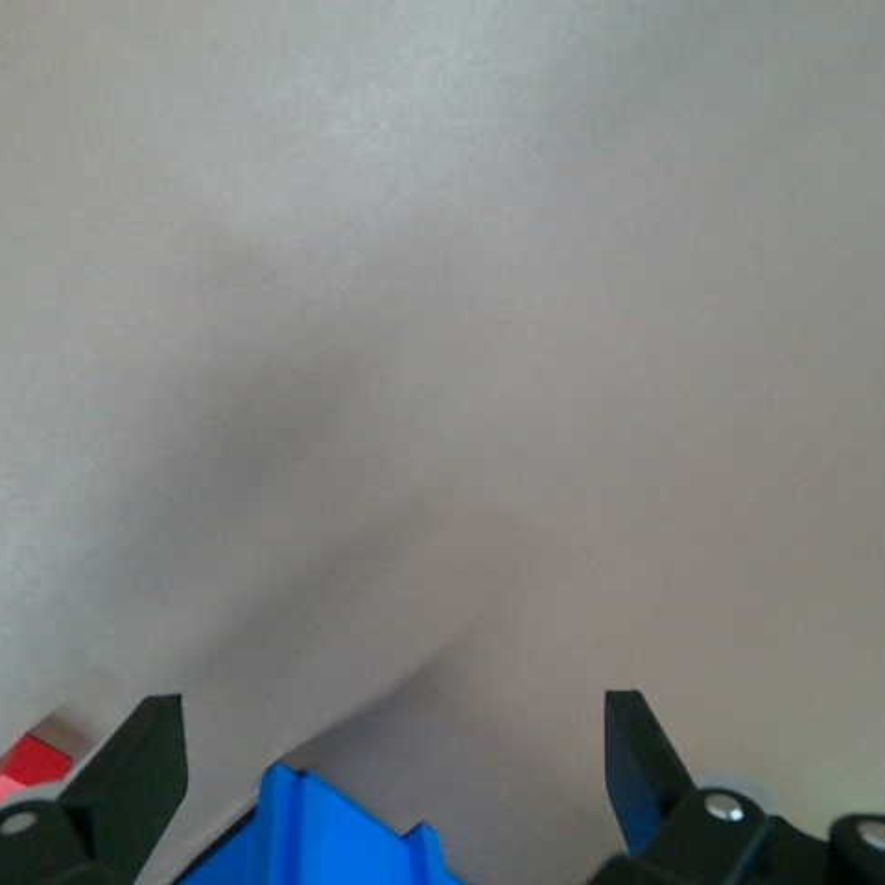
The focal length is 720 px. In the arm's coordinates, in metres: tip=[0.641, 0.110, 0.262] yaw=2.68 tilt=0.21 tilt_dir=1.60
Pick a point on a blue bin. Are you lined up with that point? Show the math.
Blue bin: pixel (310, 837)
Going straight down, the gripper lands at: (372, 412)
Gap right in the picture ≈ -0.047 m
Gap up in the picture ≈ -0.245 m
Picture right, in the arm's axes = (cos(yaw), sin(yaw)) = (cos(2.68), sin(2.68)) = (-0.895, 0.445)
Picture up, in the arm's axes = (-sin(yaw), cos(yaw)) = (-0.445, -0.895)
Move = gap right * picture right + gap up * picture up = -0.047 * (-0.895, 0.445) + (-0.245) * (-0.445, -0.895) = (0.151, 0.198) m
Goal = tip + move = (0.641, 0.110) + (0.151, 0.198) = (0.792, 0.308) m
Length of the move = sqrt(0.151^2 + 0.198^2) = 0.249 m
Lined up (within 0.02 m)? 0.249 >= 0.02, so no
